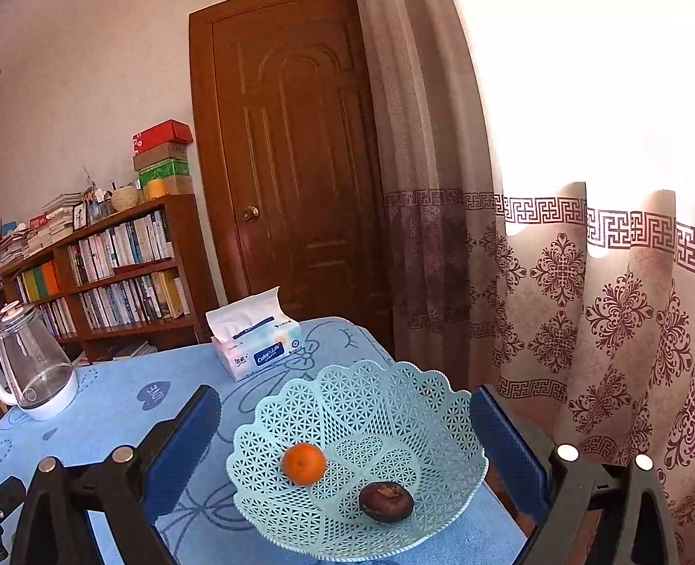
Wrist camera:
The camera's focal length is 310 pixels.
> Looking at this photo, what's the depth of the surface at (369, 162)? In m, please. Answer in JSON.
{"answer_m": 1.29}
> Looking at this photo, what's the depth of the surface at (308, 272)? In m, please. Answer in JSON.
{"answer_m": 1.40}
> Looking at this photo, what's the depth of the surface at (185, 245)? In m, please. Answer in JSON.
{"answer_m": 1.18}
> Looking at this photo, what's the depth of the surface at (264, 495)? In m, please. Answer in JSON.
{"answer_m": 0.21}
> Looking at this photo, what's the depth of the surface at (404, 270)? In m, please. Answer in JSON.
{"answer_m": 1.04}
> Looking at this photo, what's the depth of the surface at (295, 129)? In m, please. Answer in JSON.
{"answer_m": 1.23}
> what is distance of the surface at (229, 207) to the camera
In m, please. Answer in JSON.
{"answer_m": 1.32}
